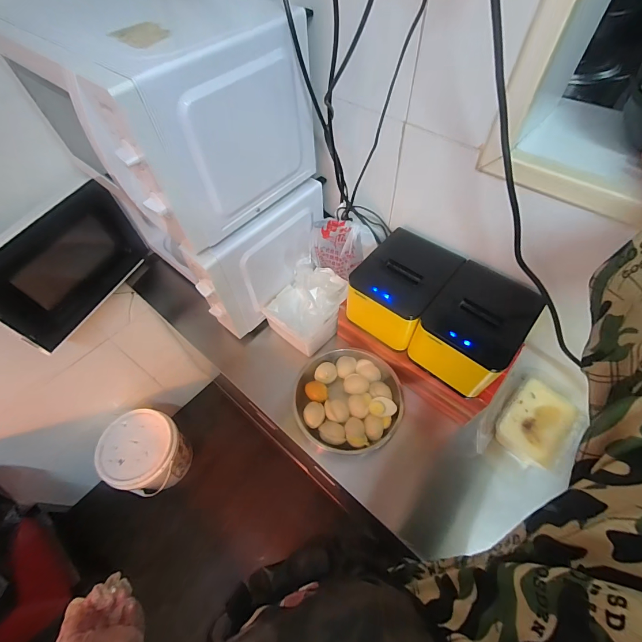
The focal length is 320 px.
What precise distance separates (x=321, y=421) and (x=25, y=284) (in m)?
0.672

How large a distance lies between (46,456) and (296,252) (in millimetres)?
1209

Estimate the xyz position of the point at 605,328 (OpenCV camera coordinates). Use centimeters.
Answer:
(28.0, 0.7, 31.8)

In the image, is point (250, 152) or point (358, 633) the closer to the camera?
point (358, 633)

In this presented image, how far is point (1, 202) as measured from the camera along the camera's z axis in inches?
26.42

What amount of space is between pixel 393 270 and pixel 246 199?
0.277 meters

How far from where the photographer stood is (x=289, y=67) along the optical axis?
1.545 ft

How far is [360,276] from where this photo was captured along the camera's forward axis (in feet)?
1.785

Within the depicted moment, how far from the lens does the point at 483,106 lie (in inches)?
15.84

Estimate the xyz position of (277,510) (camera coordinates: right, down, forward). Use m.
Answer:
(-0.193, 0.841, 1.437)

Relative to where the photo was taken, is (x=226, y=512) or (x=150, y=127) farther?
(x=226, y=512)

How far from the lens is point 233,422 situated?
5.050 feet

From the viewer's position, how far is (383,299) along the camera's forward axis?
0.518 meters

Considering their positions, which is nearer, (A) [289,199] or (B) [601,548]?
(B) [601,548]

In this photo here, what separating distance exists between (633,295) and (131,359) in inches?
52.03

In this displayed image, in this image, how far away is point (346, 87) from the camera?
0.520 meters

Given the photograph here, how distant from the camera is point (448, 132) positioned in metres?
0.459

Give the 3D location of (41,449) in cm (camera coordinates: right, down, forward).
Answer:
(-98.3, 45.4, 114.3)

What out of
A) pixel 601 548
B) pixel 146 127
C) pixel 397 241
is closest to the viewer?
pixel 601 548

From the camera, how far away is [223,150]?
18.35 inches

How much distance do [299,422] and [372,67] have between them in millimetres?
603

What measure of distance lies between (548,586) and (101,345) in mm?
1207

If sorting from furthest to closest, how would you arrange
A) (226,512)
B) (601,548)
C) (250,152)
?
1. (226,512)
2. (250,152)
3. (601,548)
